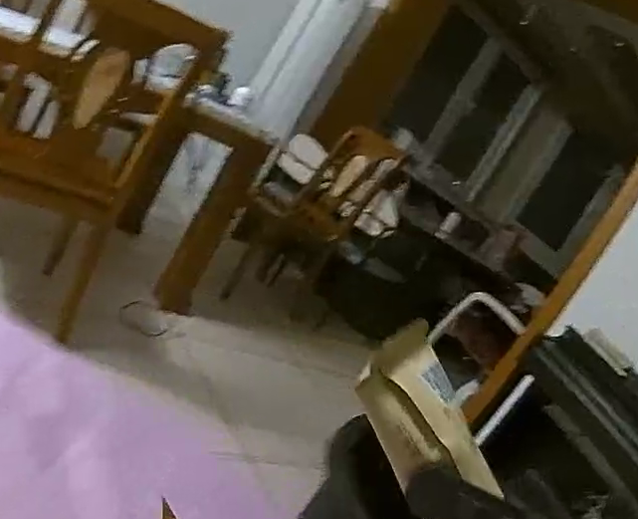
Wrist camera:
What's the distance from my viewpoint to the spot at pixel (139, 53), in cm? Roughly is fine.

That's 141 centimetres.

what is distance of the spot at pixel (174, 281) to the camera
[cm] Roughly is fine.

The spot at pixel (174, 281) sits about 234 centimetres away.

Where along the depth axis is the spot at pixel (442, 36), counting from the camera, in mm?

Somewhere near 4522 millimetres.

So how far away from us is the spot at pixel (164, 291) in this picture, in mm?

The spot at pixel (164, 291) sits about 2355 millimetres away.

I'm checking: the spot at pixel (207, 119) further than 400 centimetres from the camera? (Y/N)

N

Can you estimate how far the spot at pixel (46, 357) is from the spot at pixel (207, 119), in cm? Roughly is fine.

178 centimetres or so.

